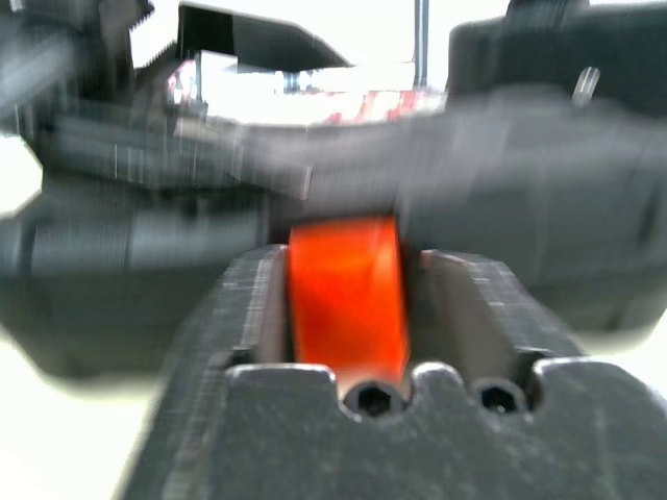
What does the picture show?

A blurry close-up shows a bright orange-red object by a dark gripper, with large dark grey and black shapes behind it and a bright background.

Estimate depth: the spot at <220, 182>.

4 inches

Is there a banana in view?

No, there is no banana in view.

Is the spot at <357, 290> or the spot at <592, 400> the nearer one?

the spot at <592, 400>

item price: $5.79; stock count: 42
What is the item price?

The item price is $5.79.

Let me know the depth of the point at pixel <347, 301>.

4 inches

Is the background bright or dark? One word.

Bright

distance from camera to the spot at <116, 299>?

5 inches

